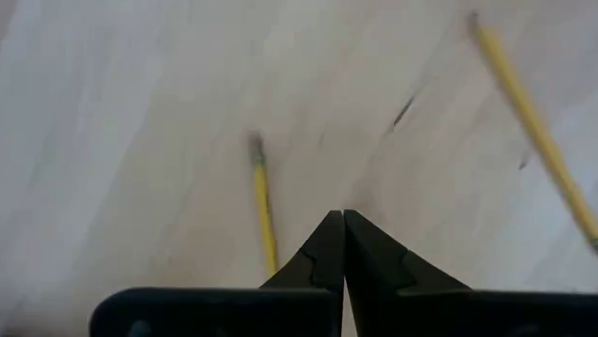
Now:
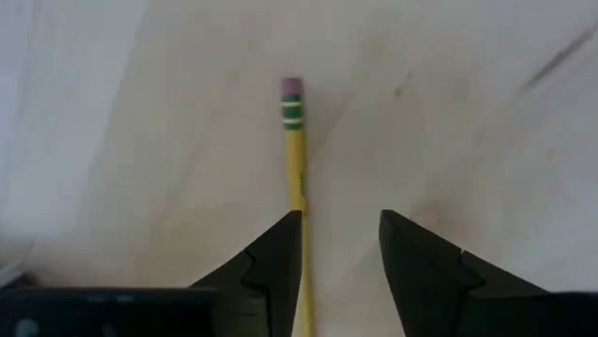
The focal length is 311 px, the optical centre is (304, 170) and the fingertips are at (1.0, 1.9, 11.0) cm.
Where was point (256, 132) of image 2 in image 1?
[231, 172]
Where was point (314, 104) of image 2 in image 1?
[269, 148]
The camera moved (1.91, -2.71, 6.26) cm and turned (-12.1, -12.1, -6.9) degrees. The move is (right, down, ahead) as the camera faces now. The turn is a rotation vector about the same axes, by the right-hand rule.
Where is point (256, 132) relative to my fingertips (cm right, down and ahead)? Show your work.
Same point in image 1: (231, 172)
Lens distortion: small
With the camera's turn undone = (231, 172) rotated by (12.1, 12.1, 6.9) degrees = (301, 101)
Shift in x = 301 - 256 = 45 px
Pixels from centre = 301 - 304 = -3 px
Depth = (focal length * move right - pixels from centre * move ahead) / shift = (311 * 1.91 - (-3) * 6.26) / 45 = (594.01 - (-18.78)) / 45 = 612.79 / 45 = 13.6 cm
Right of the camera = (x - centre x) * depth / focal length = (256 - 304) * 13.6 / 311 = -2.1 cm
Down from the camera = (y - centre y) * depth / focal length = (132 - 170) * 13.6 / 311 = -1.7 cm
From the fingertips = (right, down, depth) - fingertips = (-2.1, -1.7, 13.6) - (1.0, 1.9, 11.0) = (-3.1, -3.6, 2.6) cm
Between the fingers? no
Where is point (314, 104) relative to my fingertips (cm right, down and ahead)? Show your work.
Same point in image 1: (269, 148)
Lens distortion: small
With the camera's turn undone = (269, 148) rotated by (12.1, 12.1, 6.9) degrees = (342, 80)
Shift in x = 342 - 314 = 28 px
Pixels from centre = 342 - 304 = 38 px
Depth = (focal length * move right - pixels from centre * move ahead) / shift = (311 * 1.91 - 38 * 6.26) / 28 = (594.01 - 237.88) / 28 = 356.13 / 28 = 12.7 cm
Right of the camera = (x - centre x) * depth / focal length = (314 - 304) * 12.7 / 311 = 0.4 cm
Down from the camera = (y - centre y) * depth / focal length = (104 - 170) * 12.7 / 311 = -2.7 cm
From the fingertips = (right, down, depth) - fingertips = (0.4, -2.7, 12.7) - (1.0, 1.9, 11.0) = (-0.6, -4.6, 1.7) cm
Between the fingers? no
